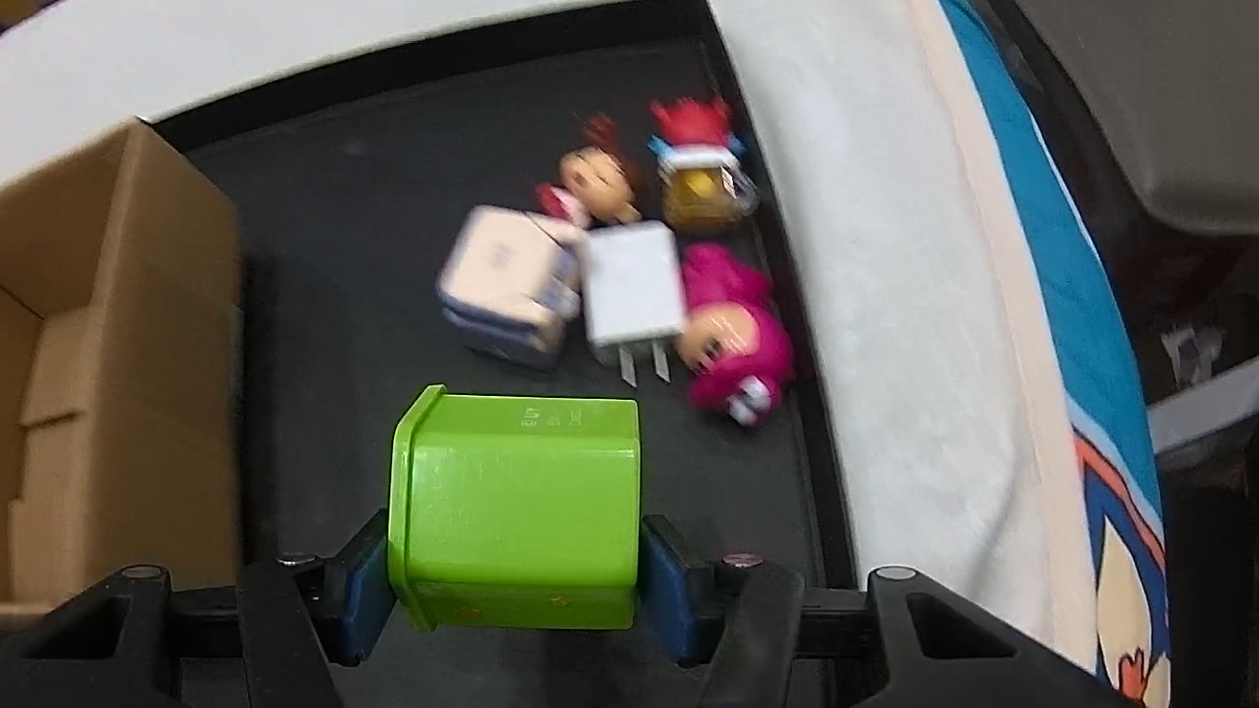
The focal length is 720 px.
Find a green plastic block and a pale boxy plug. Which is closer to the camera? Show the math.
Green plastic block: pixel (514, 507), depth ≈ 11.9 cm
Pale boxy plug: pixel (632, 284), depth ≈ 26.2 cm
Depths: 11.9 < 26.2
Answer: green plastic block
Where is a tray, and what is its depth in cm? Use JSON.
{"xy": [329, 300], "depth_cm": 31.0}
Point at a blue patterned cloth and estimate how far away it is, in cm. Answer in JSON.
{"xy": [1074, 319], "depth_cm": 22.8}
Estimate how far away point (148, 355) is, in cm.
21.2
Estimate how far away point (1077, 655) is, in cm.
17.2
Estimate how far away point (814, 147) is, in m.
0.286
